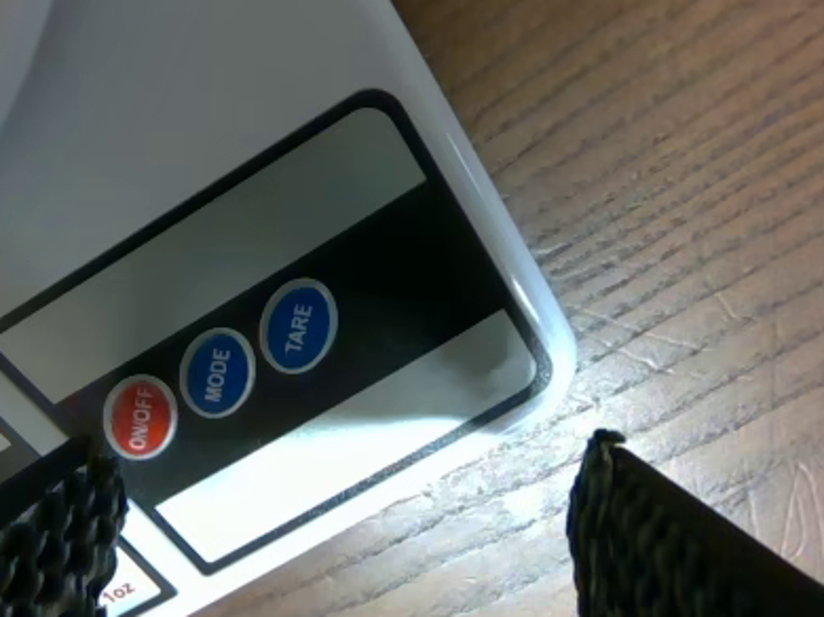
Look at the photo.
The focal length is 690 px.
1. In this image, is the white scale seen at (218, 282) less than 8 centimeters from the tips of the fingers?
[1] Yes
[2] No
1
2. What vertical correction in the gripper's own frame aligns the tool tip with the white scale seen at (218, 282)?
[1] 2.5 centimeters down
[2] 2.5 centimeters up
2
